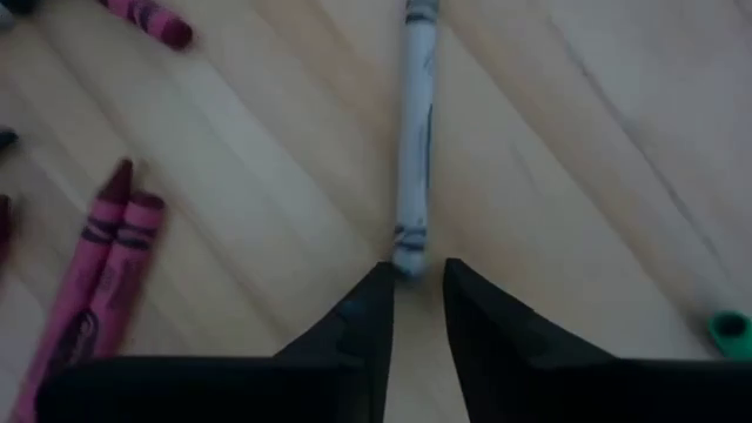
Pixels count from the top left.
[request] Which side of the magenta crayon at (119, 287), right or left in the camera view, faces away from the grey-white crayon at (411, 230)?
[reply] Left
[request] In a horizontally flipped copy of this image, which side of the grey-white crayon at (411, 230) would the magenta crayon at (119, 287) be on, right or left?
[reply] Right
